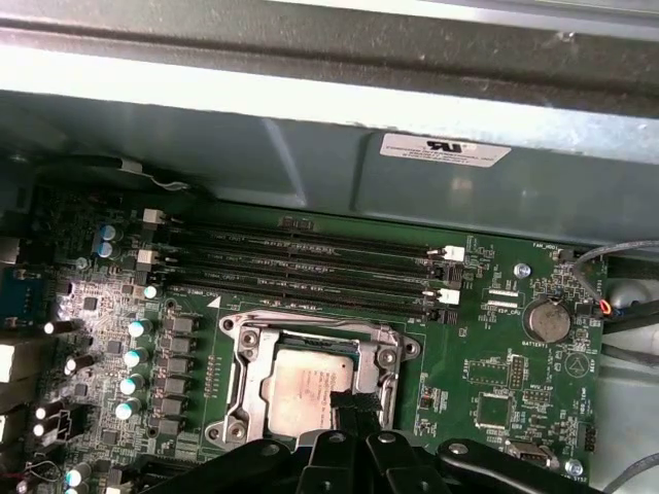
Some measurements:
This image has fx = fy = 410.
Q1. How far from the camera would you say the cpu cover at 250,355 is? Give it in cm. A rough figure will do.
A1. 21

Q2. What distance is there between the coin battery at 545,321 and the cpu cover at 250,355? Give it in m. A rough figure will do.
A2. 0.15

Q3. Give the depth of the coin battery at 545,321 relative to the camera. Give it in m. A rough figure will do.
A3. 0.20

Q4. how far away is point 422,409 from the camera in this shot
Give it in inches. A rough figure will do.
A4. 8

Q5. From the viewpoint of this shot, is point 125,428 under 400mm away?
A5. yes

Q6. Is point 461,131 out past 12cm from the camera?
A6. no

